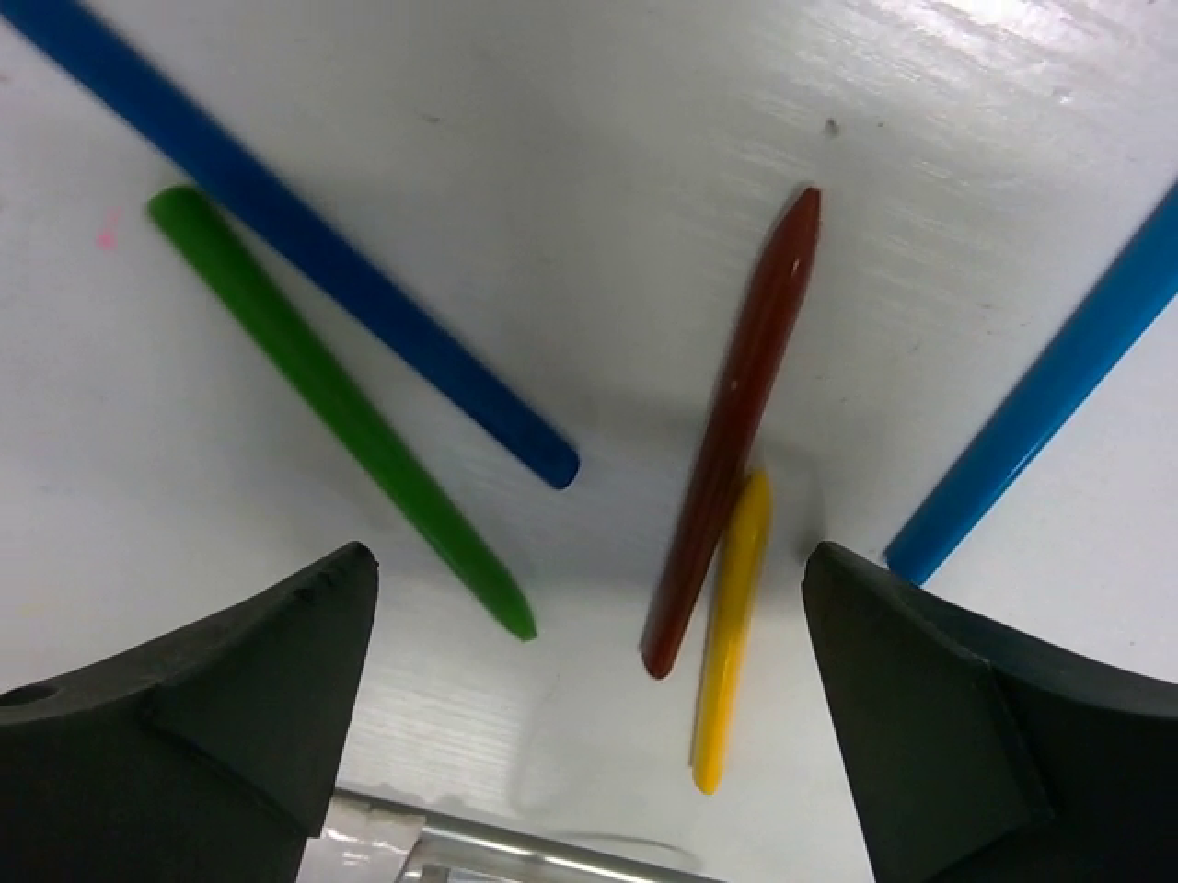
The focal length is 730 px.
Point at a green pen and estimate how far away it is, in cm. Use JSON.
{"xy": [181, 212], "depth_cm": 11.0}
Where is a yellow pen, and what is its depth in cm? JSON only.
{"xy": [750, 523], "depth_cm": 14.3}
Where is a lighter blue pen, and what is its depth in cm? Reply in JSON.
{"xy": [1134, 289], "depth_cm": 10.6}
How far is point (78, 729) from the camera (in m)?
0.06
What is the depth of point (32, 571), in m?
0.17
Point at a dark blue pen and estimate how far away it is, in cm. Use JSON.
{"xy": [70, 35], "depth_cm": 9.6}
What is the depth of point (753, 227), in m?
0.11
